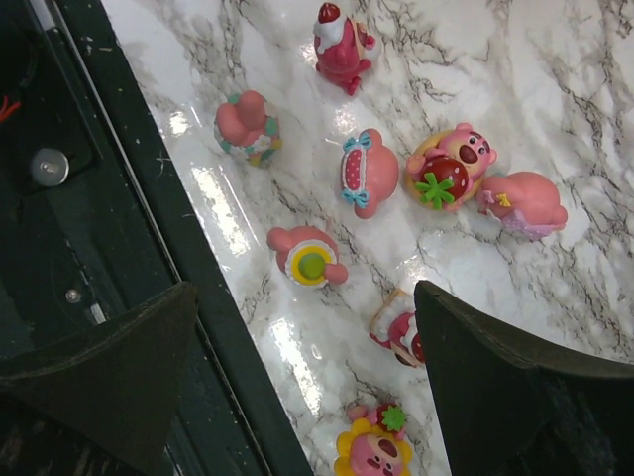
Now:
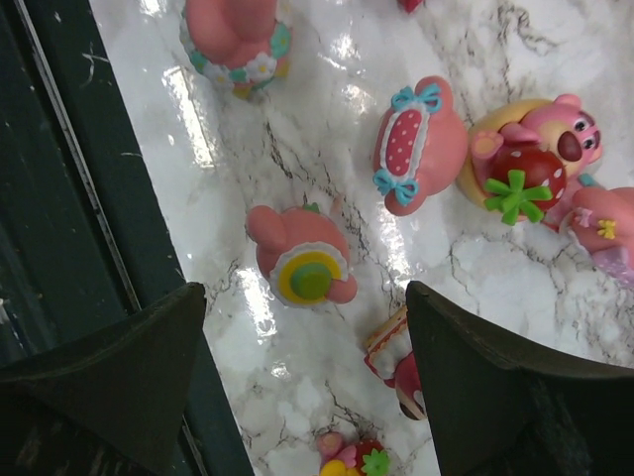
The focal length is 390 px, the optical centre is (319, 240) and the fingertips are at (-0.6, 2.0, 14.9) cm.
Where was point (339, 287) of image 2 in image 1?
[332, 269]
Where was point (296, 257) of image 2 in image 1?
[299, 250]
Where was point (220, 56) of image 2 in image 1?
[238, 141]
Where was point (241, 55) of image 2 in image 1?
[249, 138]
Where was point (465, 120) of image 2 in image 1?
[405, 153]
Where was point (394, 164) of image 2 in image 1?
[351, 183]
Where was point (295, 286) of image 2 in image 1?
[302, 270]
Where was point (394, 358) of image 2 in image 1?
[386, 323]
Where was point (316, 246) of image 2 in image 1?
[311, 242]
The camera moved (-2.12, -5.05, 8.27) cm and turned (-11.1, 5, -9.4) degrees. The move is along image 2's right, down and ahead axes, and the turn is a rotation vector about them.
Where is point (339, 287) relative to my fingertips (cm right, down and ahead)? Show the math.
In image 1: (332, 269)
Lens distortion: small
Without the rotation = (332, 269) rotated by (11.1, -5, 9.4) degrees = (299, 192)
Shift in y = 192 - 287 = -95 px
Pixels from centre = 192 - 240 = -48 px
Depth = (focal length * move down - pixels from centre * move ahead) / shift = (390 * (-5.05) - (-48) * 8.27) / (-95) = (-1969.5 - (-396.96)) / (-95) = -1572.54 / (-95) = 16.6 cm
Right of the camera = (x - centre x) * depth / focal length = (339 - 319) * 16.6 / 390 = 0.9 cm
Down from the camera = (y - centre y) * depth / focal length = (287 - 240) * 16.6 / 390 = 2.0 cm
Offset = (right, down, depth) - fingertips = (0.9, 2.0, 16.6) - (-0.6, 2.0, 14.9) = (1.5, 0.0, 1.7) cm
If I closed now, would that point be between the fingertips? maybe
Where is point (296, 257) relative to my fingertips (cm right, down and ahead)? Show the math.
In image 1: (299, 250)
Lens distortion: small
Without the rotation = (299, 250) rotated by (11.1, -5, 9.4) degrees = (269, 168)
Shift in y = 168 - 257 = -89 px
Pixels from centre = 168 - 240 = -72 px
Depth = (focal length * move down - pixels from centre * move ahead) / shift = (390 * (-5.05) - (-72) * 8.27) / (-89) = (-1969.5 - (-595.44)) / (-89) = -1374.06 / (-89) = 15.4 cm
Right of the camera = (x - centre x) * depth / focal length = (296 - 319) * 15.4 / 390 = -0.9 cm
Down from the camera = (y - centre y) * depth / focal length = (257 - 240) * 15.4 / 390 = 0.7 cm
Offset = (right, down, depth) - fingertips = (-0.9, 0.7, 15.4) - (-0.6, 2.0, 14.9) = (-0.3, -1.3, 0.5) cm
If I closed now, would that point be between the fingertips? maybe
